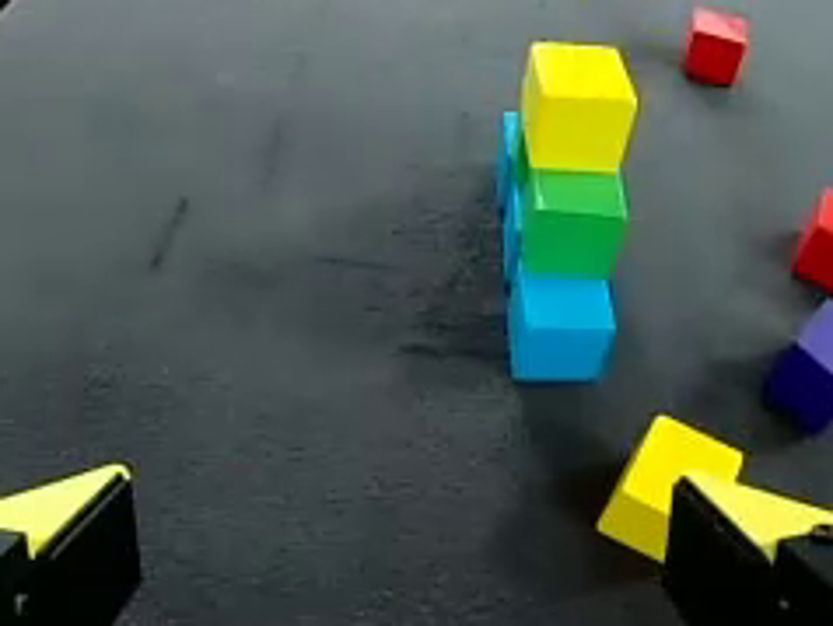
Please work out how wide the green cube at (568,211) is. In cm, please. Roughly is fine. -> ~3 cm.
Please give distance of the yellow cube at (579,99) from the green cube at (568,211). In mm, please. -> ~35 mm.
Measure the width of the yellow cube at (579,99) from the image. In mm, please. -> ~35 mm.
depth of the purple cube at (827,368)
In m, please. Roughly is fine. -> ~0.22 m.
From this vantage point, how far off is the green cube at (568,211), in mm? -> ~223 mm.
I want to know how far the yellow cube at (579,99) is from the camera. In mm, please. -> ~217 mm.
